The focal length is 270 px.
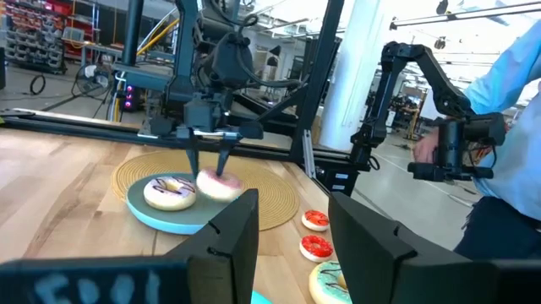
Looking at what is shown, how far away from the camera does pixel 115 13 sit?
10.201 ft

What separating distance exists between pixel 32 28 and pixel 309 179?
4.023 meters

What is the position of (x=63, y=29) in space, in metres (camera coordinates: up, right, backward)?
(1.449, -2.434, -3.150)

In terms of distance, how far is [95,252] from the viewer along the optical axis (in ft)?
0.887

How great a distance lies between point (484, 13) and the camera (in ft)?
10.971

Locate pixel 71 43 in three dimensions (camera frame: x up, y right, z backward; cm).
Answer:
(132.6, -240.7, -323.2)

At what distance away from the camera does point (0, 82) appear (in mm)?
2551

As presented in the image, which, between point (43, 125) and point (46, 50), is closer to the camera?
point (43, 125)

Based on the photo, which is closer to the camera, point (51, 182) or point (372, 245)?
point (372, 245)

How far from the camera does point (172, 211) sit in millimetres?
358

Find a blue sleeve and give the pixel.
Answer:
[507, 100]

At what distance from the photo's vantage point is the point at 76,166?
39.2cm

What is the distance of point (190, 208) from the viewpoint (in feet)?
1.227

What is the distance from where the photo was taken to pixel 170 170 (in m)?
0.450

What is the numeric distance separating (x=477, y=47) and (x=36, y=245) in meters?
4.605

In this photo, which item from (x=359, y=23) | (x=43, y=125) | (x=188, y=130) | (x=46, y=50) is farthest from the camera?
(x=46, y=50)

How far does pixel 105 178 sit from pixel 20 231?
123 millimetres

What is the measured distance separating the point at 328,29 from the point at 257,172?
346 mm
